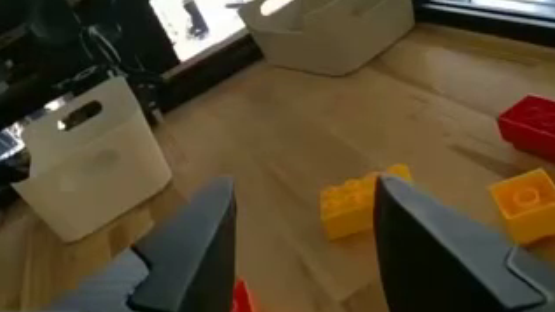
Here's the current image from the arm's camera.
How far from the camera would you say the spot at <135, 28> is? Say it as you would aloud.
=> One thousand ninety-eight millimetres
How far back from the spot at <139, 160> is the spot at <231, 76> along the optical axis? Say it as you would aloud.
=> Two hundred nineteen millimetres
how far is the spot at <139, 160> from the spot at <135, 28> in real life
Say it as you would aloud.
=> Six hundred thirty-one millimetres
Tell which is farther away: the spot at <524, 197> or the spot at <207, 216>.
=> The spot at <524, 197>
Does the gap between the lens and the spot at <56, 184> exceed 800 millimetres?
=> No
